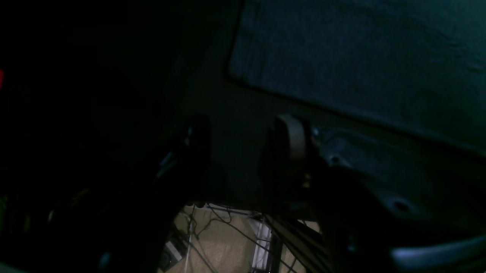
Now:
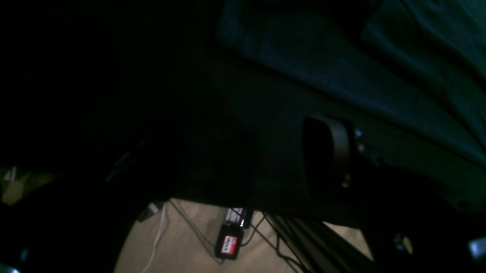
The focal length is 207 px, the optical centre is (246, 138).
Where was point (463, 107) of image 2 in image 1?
[454, 110]
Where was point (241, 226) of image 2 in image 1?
[270, 271]
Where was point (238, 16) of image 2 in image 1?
[243, 58]
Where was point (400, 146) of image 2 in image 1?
[399, 149]
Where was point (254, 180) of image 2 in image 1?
[267, 182]
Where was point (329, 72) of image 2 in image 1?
[320, 91]
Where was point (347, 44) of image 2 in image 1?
[331, 69]
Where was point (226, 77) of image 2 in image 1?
[237, 100]
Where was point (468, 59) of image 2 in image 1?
[447, 70]
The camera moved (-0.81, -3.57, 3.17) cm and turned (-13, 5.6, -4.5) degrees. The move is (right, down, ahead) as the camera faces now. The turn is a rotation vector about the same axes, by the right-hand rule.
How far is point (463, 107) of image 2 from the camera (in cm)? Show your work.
Same point in image 1: (454, 110)
Lens distortion: small
Corrected for the turn = (454, 110) rotated by (13, -5.6, 4.5) degrees = (428, 80)
Shift in x = 428 - 463 = -35 px
Pixels from centre = 428 - 246 = 182 px
Depth = (focal length * move right - pixels from centre * move ahead) / shift = (207 * (-0.81) - 182 * 3.17) / (-35) = (-167.67 - 576.94) / (-35) = -744.61 / (-35) = 21.3 cm
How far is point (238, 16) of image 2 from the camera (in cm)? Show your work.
Same point in image 1: (243, 58)
Lens distortion: small
Corrected for the turn = (243, 58) rotated by (13, -5.6, 4.5) degrees = (230, -4)
Shift in y = -4 - 16 = -20 px
Pixels from centre = -4 - 138 = -142 px
Depth = (focal length * move down - pixels from centre * move ahead) / shift = (207 * (-3.57) - (-142) * 3.17) / (-20) = (-738.99 - (-450.14)) / (-20) = -288.85 / (-20) = 14.4 cm
